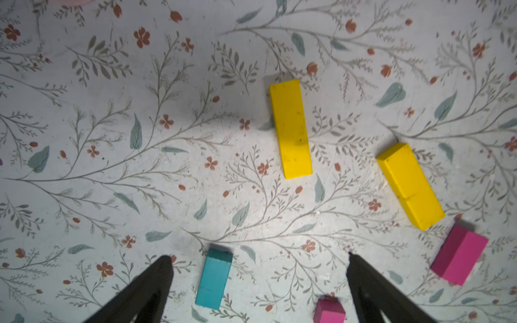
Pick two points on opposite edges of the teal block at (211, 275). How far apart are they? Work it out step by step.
True size ≈ 2.9 cm
Edge pixels: (201, 273), (227, 280)
Size in the image = √((227 − 201)² + (280 − 273)²) = 27 px
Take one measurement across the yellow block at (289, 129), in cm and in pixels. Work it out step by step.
True size ≈ 3.0 cm
Edge pixels: (276, 131), (305, 127)
Size in the image = √((305 − 276)² + (131 − 127)²) = 29 px
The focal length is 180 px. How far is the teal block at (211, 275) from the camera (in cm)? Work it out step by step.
Distance from the camera = focal length × true size ÷ size in the image = 180 × 2.9 ÷ 27 = 19.3 cm
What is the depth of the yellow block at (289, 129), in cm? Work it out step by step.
Distance from the camera = focal length × true size ÷ size in the image = 180 × 3.0 ÷ 29 = 18.6 cm
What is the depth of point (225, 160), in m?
0.20
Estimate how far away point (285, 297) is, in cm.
22.1
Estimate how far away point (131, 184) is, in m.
0.20
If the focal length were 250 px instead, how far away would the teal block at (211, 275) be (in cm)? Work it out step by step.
Distance from the camera = focal length × true size ÷ size in the image = 250 × 2.9 ÷ 27 = 26.9 cm
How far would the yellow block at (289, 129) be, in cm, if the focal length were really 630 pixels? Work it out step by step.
Distance from the camera = focal length × true size ÷ size in the image = 630 × 3.0 ÷ 29 = 65.2 cm
